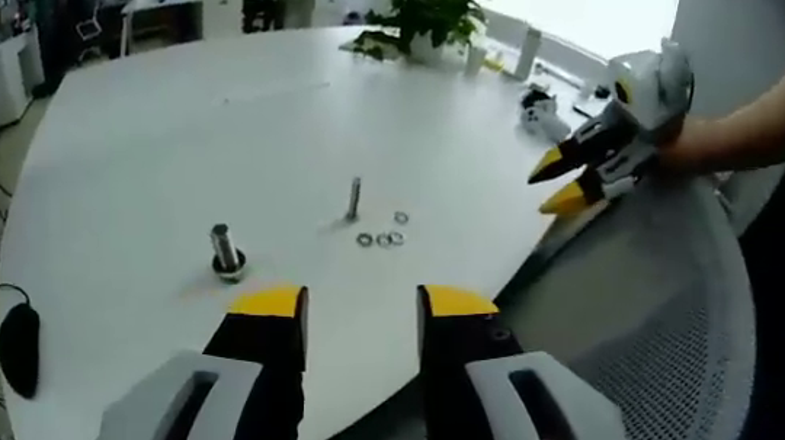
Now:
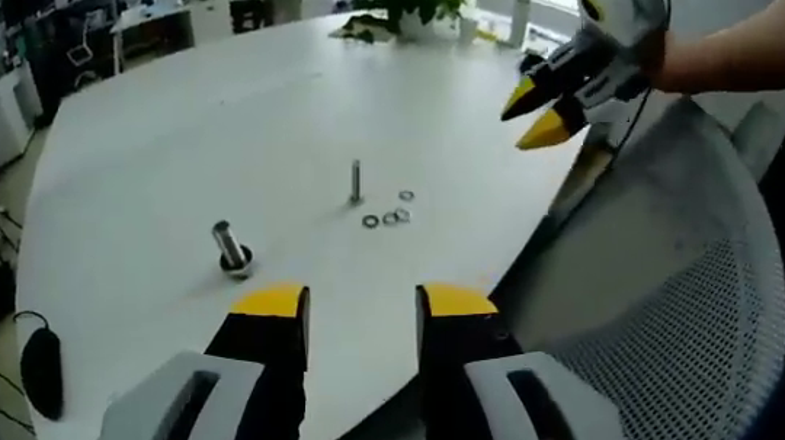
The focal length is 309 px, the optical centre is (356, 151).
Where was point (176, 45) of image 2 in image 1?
[185, 35]
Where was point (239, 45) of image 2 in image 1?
[248, 45]
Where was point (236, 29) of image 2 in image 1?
[246, 27]
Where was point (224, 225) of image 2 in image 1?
[223, 229]
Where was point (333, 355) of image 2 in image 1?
[319, 365]
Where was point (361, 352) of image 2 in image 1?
[346, 365]
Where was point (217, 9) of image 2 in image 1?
[230, 4]
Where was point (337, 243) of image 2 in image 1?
[332, 257]
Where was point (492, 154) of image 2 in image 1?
[488, 185]
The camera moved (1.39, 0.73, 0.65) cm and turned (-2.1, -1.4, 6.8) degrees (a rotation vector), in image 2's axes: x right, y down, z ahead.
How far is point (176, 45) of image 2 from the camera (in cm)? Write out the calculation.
Same point in image 1: (185, 35)
Lens distortion: too large to triangulate
Depth ≈ 313.7 cm
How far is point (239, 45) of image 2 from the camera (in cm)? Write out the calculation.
Same point in image 1: (248, 45)
Lens distortion: too large to triangulate
Depth ≈ 96.5 cm
